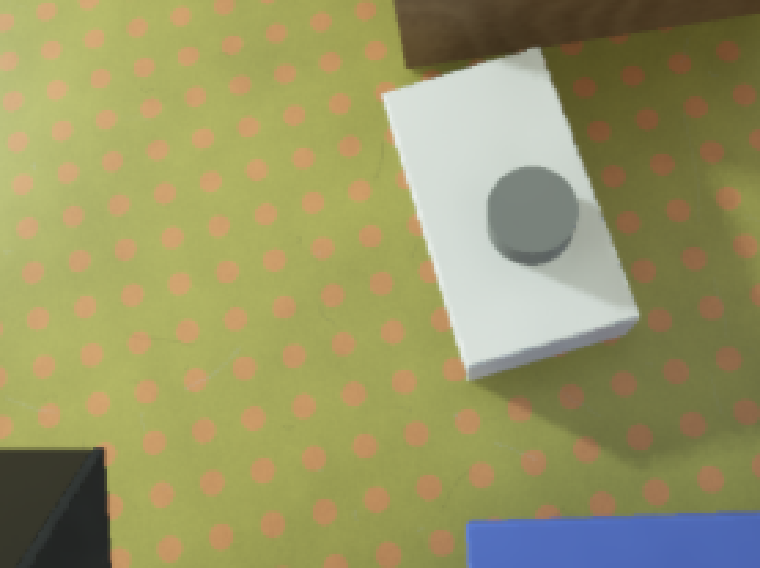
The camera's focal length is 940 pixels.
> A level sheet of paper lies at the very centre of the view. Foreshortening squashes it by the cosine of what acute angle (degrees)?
14°.
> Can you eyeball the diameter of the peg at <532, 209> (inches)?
0.7in.
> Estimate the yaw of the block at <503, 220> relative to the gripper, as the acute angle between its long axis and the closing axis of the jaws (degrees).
74°.
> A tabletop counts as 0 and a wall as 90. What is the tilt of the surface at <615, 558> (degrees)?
0°.
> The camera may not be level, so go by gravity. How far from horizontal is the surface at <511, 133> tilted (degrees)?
0°.
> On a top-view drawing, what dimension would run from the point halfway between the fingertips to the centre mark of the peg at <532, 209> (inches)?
2.3in.
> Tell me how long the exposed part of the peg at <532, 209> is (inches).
0.4in.
